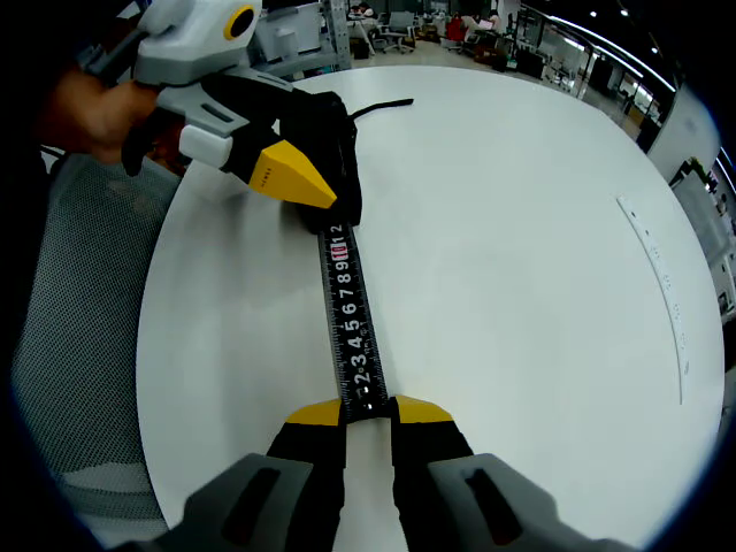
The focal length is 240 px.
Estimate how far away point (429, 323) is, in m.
0.141
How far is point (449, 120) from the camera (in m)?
0.238
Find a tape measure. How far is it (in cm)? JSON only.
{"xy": [359, 373], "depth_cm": 11.5}
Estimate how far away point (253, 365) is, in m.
0.137
